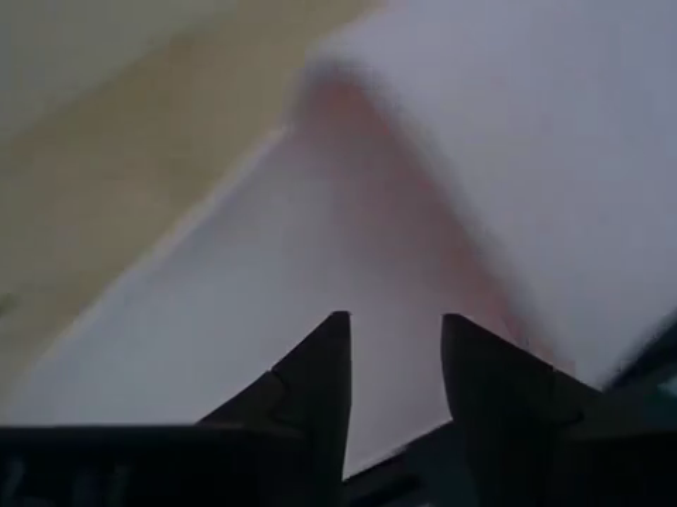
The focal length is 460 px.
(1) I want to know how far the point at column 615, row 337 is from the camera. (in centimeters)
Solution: I'd estimate 15.1 centimeters.
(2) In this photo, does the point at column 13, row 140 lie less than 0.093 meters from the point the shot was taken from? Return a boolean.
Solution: false
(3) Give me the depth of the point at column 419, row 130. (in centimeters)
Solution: 14.2 centimeters or so.
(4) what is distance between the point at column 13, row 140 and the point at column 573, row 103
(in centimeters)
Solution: That's roughly 17.5 centimeters.
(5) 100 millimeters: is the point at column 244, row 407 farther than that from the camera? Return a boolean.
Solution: false
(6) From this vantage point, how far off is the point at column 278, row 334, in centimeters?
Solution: Around 15.2 centimeters.
